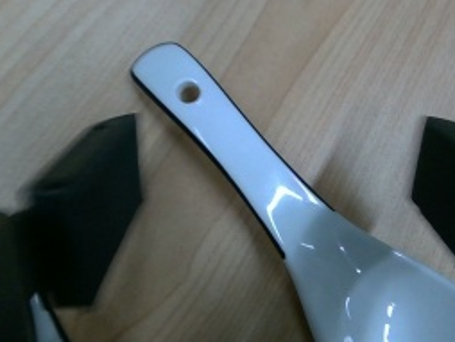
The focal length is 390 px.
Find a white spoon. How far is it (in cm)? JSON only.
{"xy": [375, 298], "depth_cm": 8.5}
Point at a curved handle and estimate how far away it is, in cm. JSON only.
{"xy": [169, 74], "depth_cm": 11.2}
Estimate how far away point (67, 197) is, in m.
0.061
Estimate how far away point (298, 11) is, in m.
0.132
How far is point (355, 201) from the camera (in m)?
0.117
